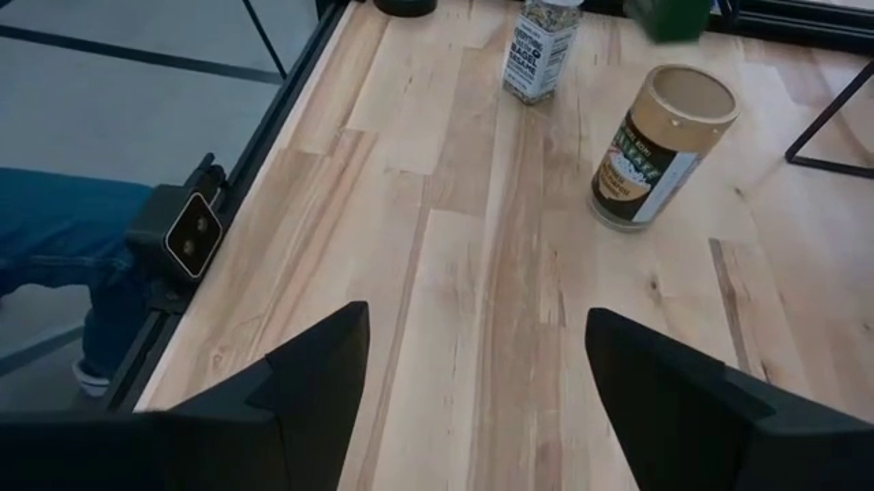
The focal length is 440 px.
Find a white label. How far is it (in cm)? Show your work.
Pixel: (538, 48)
Endpoints: (529, 96), (544, 31)
Size in the image = sqrt((544 - 529)**2 + (96 - 31)**2) = 67 px
True size ~ 5.9 cm
Depth = focal length * true size / size in the image = 440 * 5.9 / 67 = 38.7 cm
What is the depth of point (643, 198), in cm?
31.3
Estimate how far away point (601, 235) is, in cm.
34.6
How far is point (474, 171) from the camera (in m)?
0.37
